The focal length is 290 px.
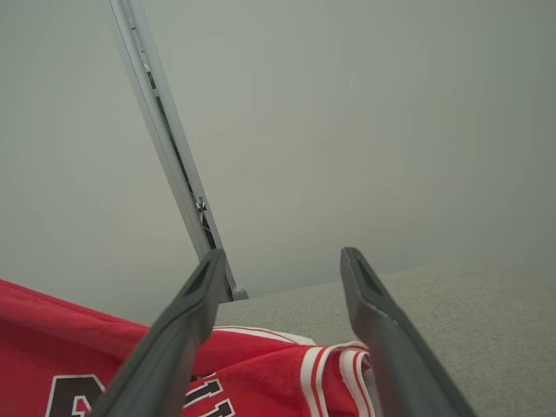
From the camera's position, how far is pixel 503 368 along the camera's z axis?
227mm

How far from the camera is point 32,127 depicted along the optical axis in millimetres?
658

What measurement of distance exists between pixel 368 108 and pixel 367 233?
269mm

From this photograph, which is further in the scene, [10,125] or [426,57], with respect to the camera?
[10,125]

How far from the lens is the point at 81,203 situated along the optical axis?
27.52 inches

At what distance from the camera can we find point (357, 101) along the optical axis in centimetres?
59.1

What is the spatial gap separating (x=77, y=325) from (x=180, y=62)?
0.552 m

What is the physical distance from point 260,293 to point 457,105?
606mm

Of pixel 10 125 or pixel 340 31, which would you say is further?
pixel 10 125

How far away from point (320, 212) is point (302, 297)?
0.283 metres

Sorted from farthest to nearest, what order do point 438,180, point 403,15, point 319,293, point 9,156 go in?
point 9,156, point 438,180, point 403,15, point 319,293

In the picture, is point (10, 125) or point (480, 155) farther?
point (10, 125)

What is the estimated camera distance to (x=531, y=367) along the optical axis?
0.731 feet

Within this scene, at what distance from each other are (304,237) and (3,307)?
547 mm

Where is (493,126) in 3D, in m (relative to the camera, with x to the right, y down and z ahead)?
(0.428, -0.163, 0.571)

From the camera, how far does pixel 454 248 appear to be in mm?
648

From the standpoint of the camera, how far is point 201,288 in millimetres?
85

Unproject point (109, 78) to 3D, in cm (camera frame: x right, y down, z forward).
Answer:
(-35.5, -27.3, 61.9)

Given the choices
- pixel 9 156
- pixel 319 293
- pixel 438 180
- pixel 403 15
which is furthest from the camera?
pixel 9 156

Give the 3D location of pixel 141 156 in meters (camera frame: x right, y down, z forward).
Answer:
(-0.310, -0.118, 0.658)

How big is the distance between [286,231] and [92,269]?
20.72 inches

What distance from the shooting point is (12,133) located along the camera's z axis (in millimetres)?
666

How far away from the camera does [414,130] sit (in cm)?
59.2
